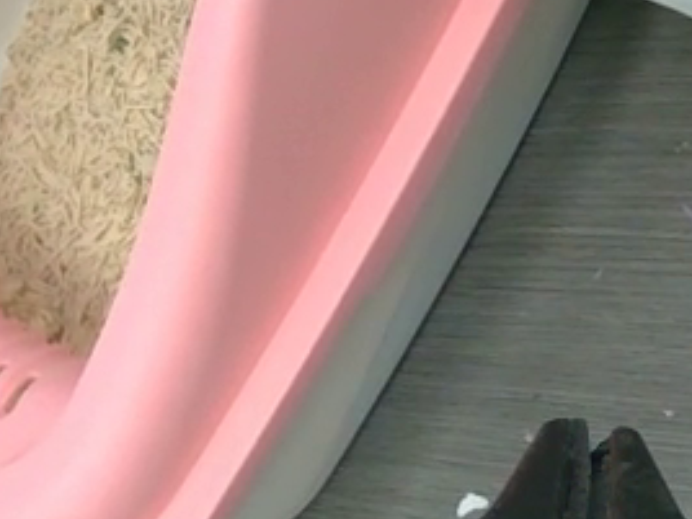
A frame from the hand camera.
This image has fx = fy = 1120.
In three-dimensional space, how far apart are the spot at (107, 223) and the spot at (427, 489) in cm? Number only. 16.3
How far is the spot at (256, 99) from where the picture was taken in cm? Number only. 26.8
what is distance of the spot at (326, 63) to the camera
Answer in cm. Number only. 27.6
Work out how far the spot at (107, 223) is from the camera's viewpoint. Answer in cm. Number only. 43.9
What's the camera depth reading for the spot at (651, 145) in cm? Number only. 34.9
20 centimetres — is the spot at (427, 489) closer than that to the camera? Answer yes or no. No.
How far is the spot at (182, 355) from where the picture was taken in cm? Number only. 28.2
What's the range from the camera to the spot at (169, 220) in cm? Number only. 27.7
